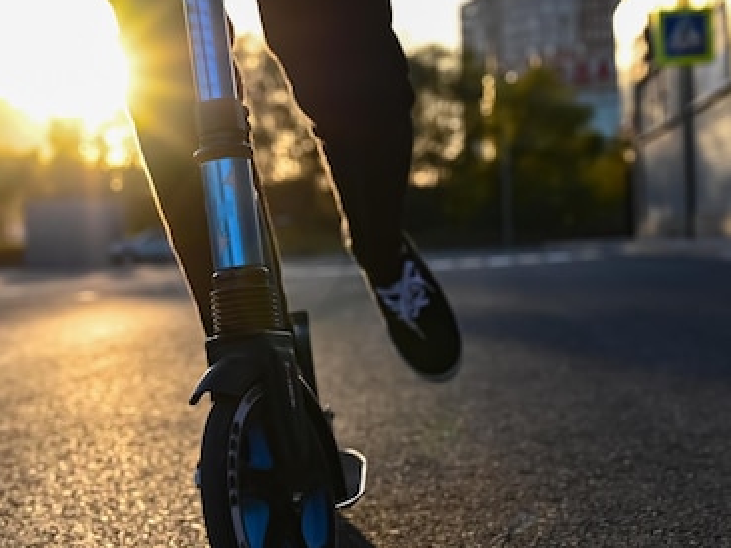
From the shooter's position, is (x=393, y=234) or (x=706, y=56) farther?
(x=706, y=56)

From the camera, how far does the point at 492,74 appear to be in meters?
61.3

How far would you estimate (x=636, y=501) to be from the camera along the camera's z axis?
2.40 m

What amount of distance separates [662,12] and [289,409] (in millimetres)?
26393

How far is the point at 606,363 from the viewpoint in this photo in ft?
16.0

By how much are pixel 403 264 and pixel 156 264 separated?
3580cm

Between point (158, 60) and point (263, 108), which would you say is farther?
point (263, 108)

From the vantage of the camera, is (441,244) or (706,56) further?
(441,244)

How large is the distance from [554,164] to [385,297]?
58.0 m

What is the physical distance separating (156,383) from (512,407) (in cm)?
151

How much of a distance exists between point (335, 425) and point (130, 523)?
1.21 m

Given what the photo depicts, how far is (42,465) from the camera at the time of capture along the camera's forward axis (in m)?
3.07

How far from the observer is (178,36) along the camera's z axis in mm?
2070

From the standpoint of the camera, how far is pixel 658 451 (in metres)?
2.94

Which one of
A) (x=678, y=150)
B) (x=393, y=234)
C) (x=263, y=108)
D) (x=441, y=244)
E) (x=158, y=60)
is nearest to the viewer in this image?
(x=158, y=60)

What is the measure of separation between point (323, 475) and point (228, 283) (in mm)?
262

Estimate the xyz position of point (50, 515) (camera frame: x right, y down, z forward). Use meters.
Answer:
(-0.57, 0.43, 2.49)

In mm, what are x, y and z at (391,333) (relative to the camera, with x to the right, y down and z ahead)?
(52, 120, 2792)

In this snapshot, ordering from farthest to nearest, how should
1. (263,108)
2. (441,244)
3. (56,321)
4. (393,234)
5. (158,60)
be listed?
(263,108)
(441,244)
(56,321)
(393,234)
(158,60)

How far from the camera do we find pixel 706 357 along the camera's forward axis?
502cm

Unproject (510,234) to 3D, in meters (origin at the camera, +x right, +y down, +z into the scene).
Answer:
(5.62, -1.54, 53.78)

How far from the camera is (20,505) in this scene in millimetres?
2599

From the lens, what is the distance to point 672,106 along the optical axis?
112ft
